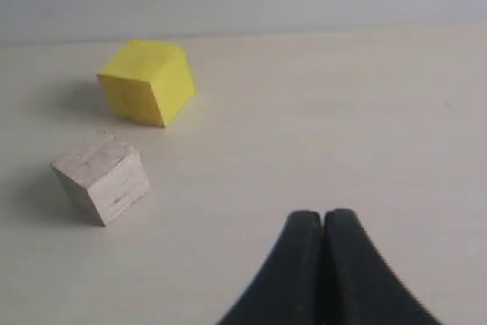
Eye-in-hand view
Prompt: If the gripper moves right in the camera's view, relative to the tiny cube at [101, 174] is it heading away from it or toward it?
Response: away from it

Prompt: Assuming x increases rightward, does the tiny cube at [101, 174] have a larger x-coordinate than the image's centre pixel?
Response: no

